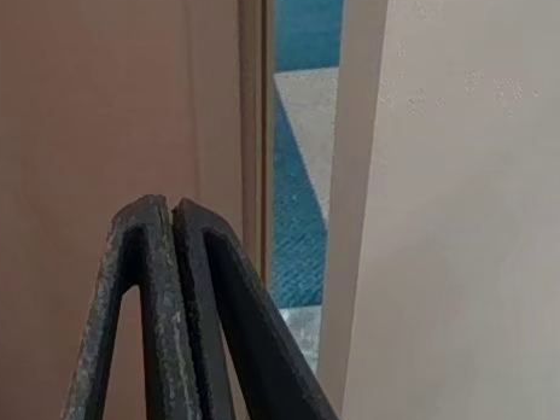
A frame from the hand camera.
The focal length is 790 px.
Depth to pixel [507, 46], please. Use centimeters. In this image, the depth of pixel [507, 46] is roughly 42.1 cm.
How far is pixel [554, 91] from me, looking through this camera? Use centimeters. The distance from the camera to pixel [554, 91] is 44.9 cm.
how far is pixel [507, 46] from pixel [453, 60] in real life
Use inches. The vector from pixel [453, 60] to pixel [507, 46] has a length of 1.1 in.
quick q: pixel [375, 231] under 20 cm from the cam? Nope
